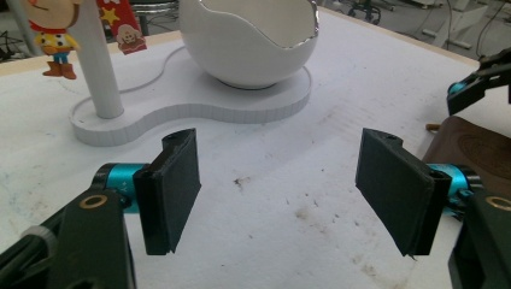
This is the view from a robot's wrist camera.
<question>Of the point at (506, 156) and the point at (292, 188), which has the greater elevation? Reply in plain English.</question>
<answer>Of the point at (506, 156) and the point at (292, 188), the point at (506, 156) is higher.</answer>
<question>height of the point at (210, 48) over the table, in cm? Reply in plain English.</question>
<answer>The point at (210, 48) is 5.9 centimeters above the table.</answer>
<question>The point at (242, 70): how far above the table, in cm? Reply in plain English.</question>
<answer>Measured up from the table, the point at (242, 70) is at 4.4 centimeters.</answer>
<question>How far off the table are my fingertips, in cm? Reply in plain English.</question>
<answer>To bring its tips level with the table, the hand must descend 7.2 centimeters.</answer>
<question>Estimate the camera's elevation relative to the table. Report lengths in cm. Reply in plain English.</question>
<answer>The camera is 15.2 centimeters above the table.</answer>
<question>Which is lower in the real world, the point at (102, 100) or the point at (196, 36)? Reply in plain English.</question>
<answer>The one that's lower is the point at (102, 100).</answer>
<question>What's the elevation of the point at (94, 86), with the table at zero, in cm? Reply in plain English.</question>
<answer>Relative to the table, the height of the point at (94, 86) is 4.0 centimeters.</answer>
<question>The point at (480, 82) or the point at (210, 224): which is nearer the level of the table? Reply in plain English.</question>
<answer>The one that's lower is the point at (210, 224).</answer>
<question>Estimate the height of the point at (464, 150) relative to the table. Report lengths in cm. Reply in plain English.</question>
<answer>The point at (464, 150) is 2.8 centimeters above the table.</answer>
